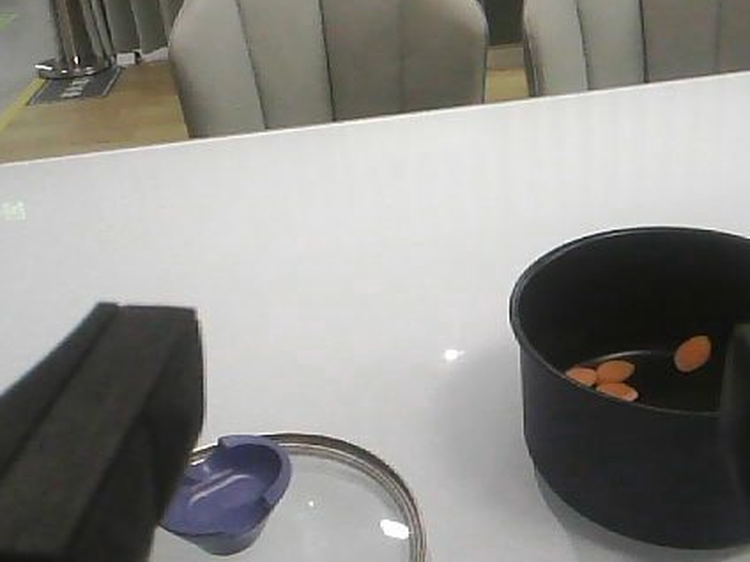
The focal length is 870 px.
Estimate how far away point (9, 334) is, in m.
0.612
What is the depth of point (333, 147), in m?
0.894
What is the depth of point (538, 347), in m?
0.491
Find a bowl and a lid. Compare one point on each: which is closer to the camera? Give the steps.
Bowl: pixel (621, 296), depth ≈ 52.1 cm
Lid: pixel (335, 561), depth ≈ 41.4 cm
Depths: 41.4 < 52.1
Closer to the camera: lid
